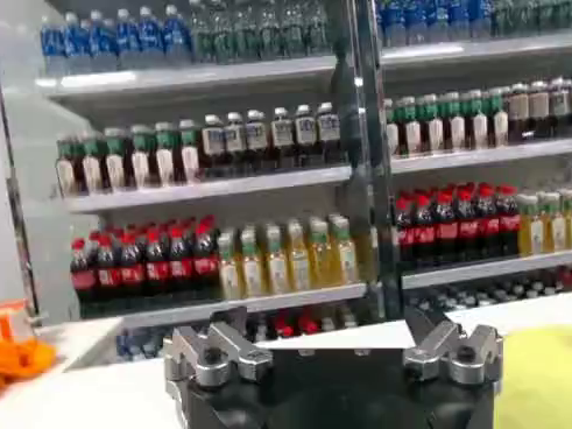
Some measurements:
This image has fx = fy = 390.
Operator: I'd like the distance from the camera to the spot at <326, 145>. In inches, please. Round it.
Robot: 48 in.
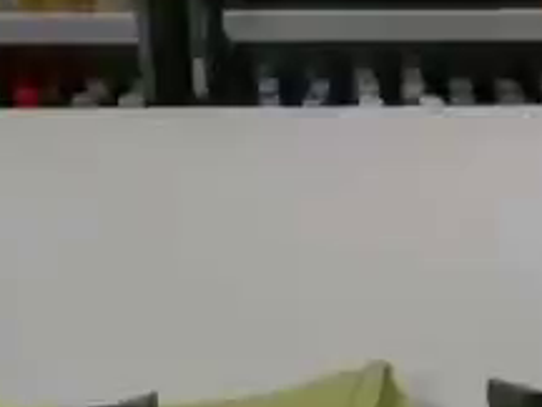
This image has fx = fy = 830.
Operator: I'd like the distance from the camera to the bench @ <500, 234>. In inches, please. Round it.
Robot: 18 in.
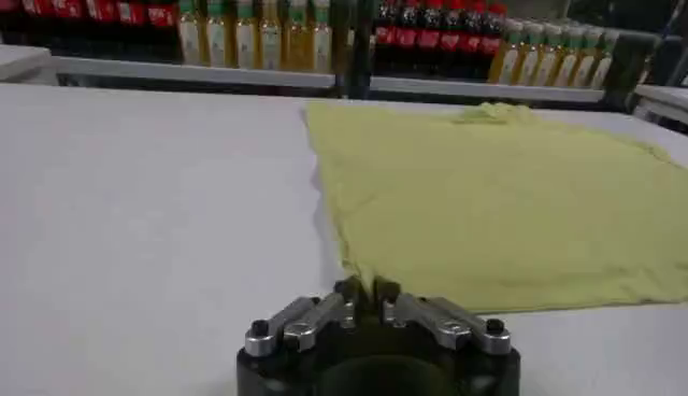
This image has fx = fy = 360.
Operator: I'd like the distance from the camera to the spot at <442, 280>. In inches, please. Round it.
Robot: 10 in.
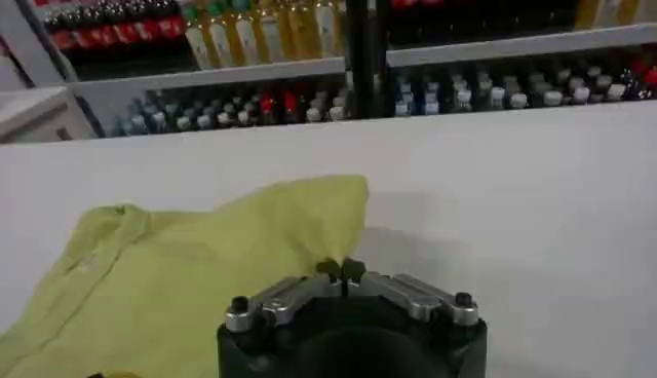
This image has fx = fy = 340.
Operator: I'd like the distance from the camera to the spot at <640, 340>. In inches, please. Round it.
Robot: 7 in.
